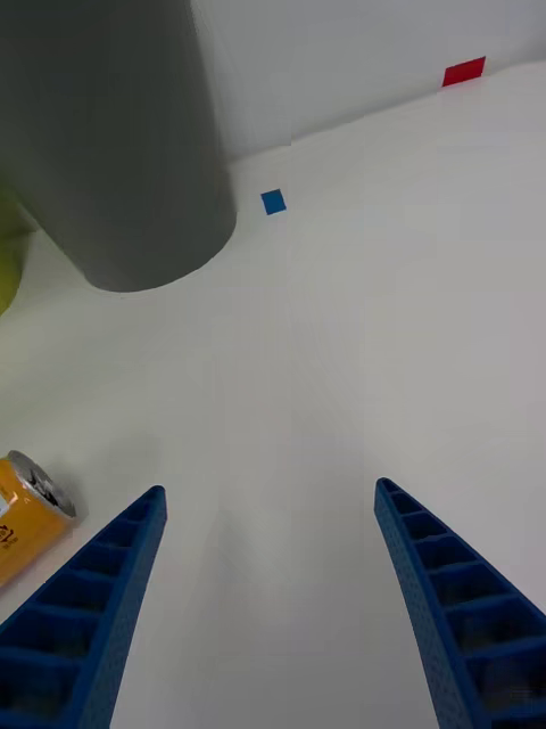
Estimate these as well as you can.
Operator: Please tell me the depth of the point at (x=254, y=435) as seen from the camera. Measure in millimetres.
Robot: 269 millimeters.
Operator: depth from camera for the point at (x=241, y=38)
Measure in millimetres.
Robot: 402 millimeters.
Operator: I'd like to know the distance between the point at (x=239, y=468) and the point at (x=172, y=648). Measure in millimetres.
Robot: 93 millimeters.
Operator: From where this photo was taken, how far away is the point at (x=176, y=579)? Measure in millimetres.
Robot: 227 millimeters.
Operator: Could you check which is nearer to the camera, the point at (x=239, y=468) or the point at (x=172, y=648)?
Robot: The point at (x=172, y=648).
